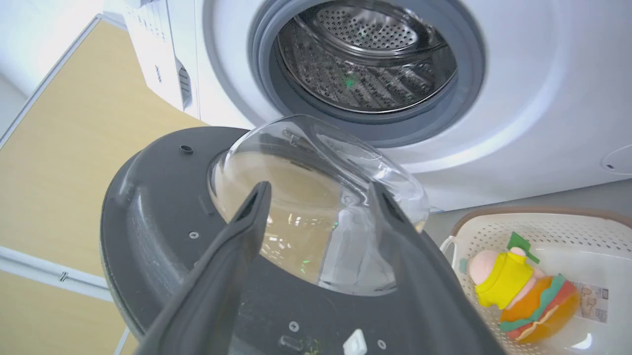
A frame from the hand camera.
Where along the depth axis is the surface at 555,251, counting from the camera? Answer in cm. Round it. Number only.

43

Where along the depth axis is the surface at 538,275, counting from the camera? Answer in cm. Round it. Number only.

41

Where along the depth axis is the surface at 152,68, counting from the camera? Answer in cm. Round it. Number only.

48

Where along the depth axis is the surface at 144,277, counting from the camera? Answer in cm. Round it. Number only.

16

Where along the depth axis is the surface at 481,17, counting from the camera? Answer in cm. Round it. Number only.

25

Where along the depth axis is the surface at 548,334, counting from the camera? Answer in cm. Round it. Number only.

39

